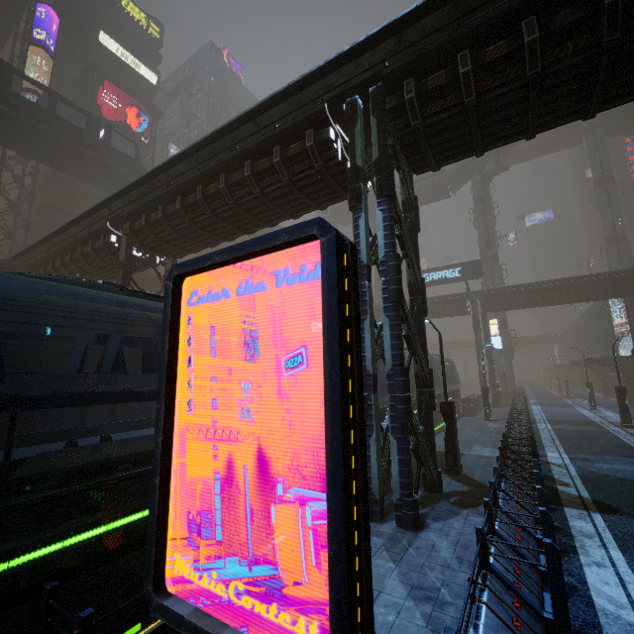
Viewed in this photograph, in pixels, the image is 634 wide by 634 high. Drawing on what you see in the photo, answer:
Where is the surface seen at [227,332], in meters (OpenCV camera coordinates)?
(-1.91, 0.33, 6.77)

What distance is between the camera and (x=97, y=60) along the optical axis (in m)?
40.9

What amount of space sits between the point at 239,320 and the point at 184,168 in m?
8.67

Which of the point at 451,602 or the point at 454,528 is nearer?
the point at 451,602

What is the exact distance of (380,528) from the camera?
7.41m

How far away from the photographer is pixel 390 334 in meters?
8.14

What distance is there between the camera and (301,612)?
15.8ft

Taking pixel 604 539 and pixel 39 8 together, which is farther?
pixel 39 8

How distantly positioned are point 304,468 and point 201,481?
328cm

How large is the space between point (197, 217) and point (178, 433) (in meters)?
11.9

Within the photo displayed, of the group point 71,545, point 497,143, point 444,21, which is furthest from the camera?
point 497,143

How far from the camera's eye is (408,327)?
9.04 metres

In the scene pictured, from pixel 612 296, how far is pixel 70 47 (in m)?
68.4

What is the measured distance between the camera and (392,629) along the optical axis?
446 cm

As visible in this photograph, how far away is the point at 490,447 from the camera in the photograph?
15281 millimetres

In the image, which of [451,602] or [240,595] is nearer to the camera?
[240,595]

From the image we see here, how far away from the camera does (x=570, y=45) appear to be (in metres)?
6.83

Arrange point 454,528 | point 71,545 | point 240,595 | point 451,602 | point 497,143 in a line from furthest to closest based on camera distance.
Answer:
point 497,143, point 454,528, point 451,602, point 240,595, point 71,545

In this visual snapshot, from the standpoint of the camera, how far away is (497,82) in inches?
299

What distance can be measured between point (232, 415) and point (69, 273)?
48.0 feet

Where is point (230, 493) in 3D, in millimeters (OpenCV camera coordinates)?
(-1669, 3406, 6105)

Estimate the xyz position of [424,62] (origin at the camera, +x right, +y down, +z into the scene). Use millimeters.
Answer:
(2779, -6569, 8195)

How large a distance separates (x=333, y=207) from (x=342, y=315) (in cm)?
5127
